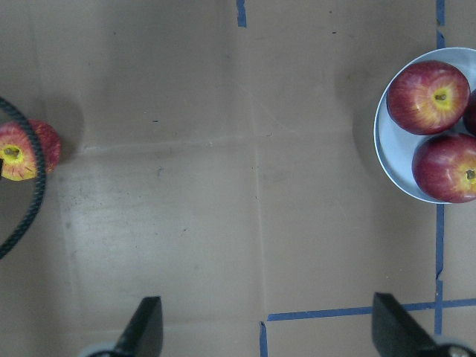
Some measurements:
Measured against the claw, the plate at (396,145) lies right.
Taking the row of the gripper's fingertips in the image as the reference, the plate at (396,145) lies above it.
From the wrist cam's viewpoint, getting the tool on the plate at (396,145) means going up.
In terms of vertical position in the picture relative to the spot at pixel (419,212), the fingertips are further down.
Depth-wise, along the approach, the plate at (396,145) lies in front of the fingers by 27.0cm.
